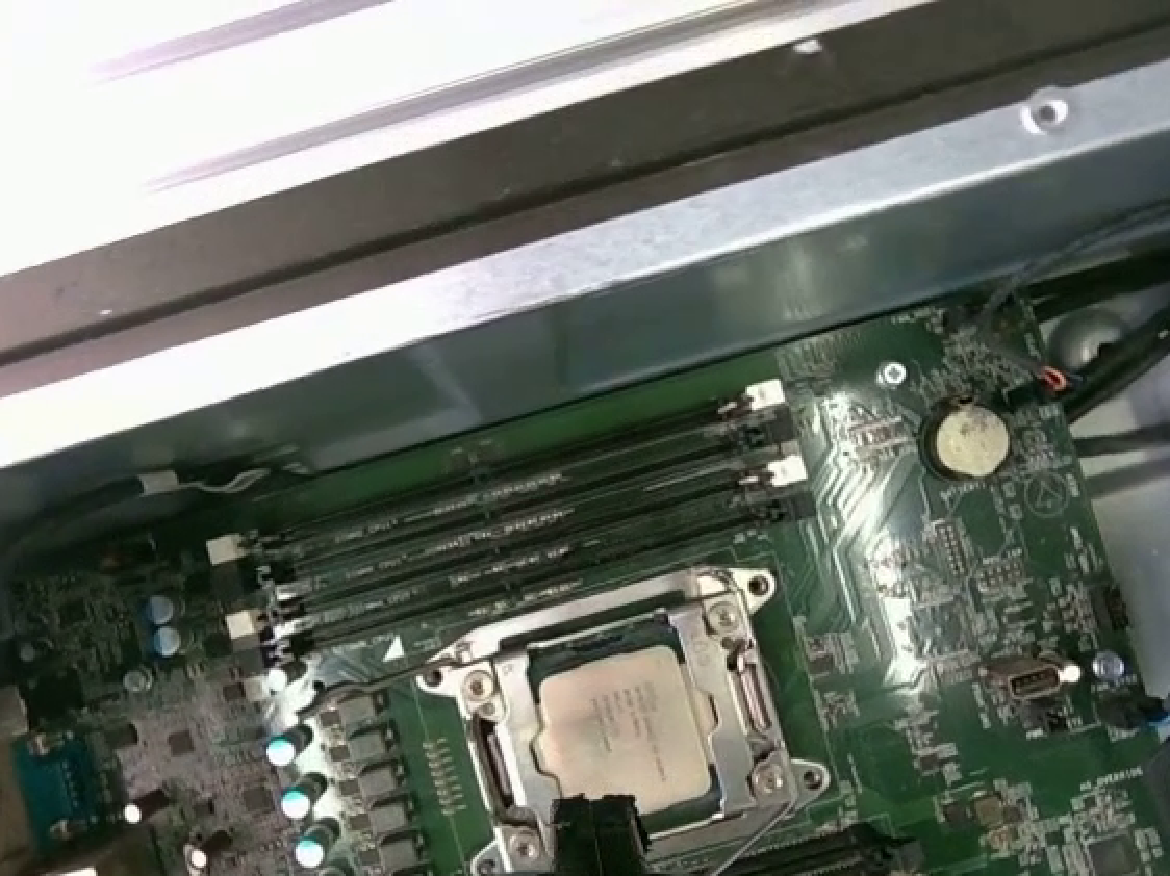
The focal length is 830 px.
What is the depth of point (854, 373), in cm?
23.0
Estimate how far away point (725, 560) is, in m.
0.23
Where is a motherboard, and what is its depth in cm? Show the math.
Position in the image: (783, 594)
Edge pixels: (153, 867), (1125, 633)
Size in the image = √((1125 − 153)² + (867 − 633)²) = 1000 px
Real size ≈ 28.1 cm
Depth = focal length × real size ÷ size in the image = 830 × 28.1 ÷ 1000 = 23.3 cm
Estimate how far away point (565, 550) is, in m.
0.23
